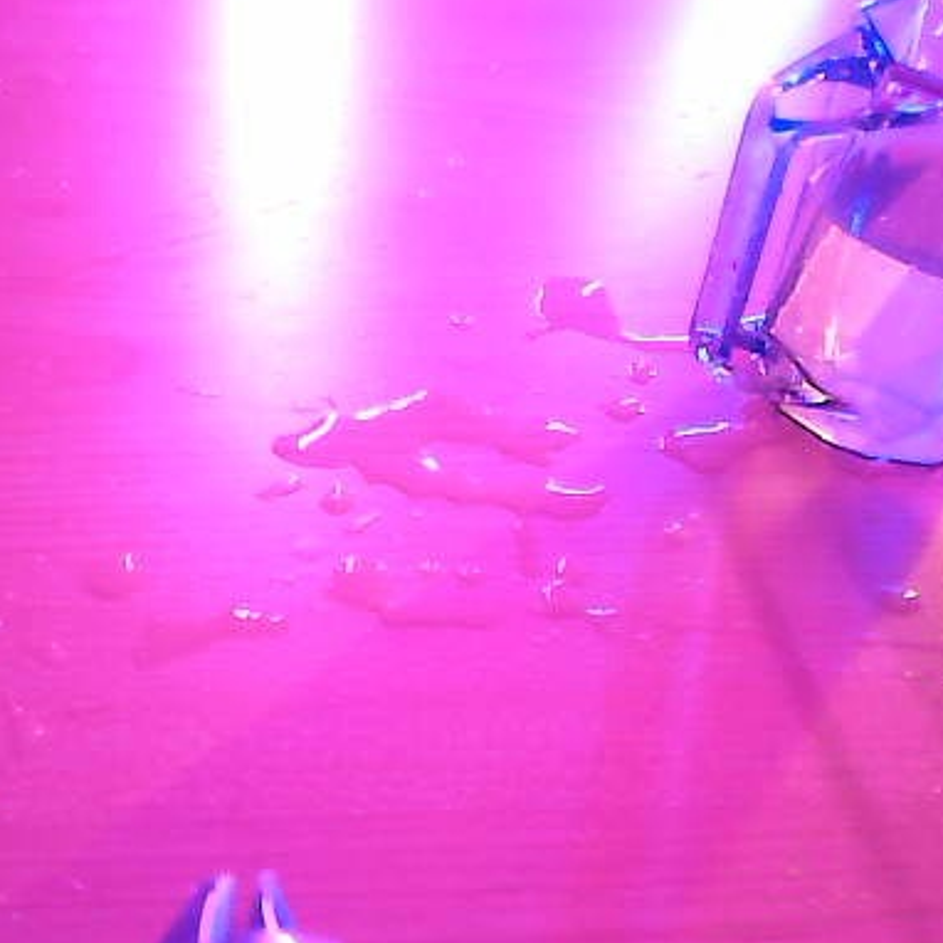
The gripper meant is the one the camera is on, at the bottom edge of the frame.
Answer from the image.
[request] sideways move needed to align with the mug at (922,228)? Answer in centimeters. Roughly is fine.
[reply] Approximately 14 centimeters to the right.
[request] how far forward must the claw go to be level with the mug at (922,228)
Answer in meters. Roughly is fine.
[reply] 0.19 meters ahead.
